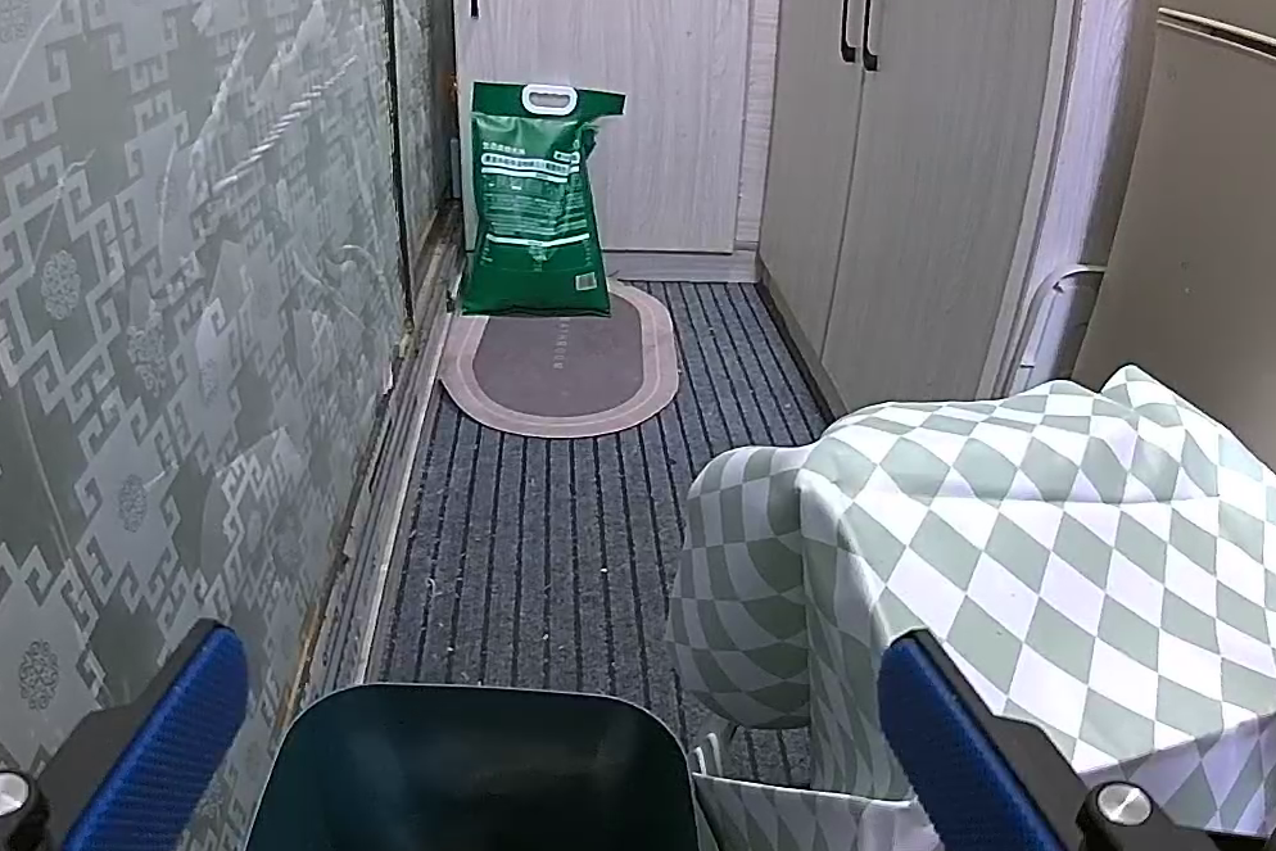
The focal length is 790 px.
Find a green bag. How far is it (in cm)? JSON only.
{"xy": [532, 135], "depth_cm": 134.2}
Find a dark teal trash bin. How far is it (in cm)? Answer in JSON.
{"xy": [417, 813], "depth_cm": 47.1}
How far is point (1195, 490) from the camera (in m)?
0.304
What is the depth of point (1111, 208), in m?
0.564
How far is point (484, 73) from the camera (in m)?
1.337
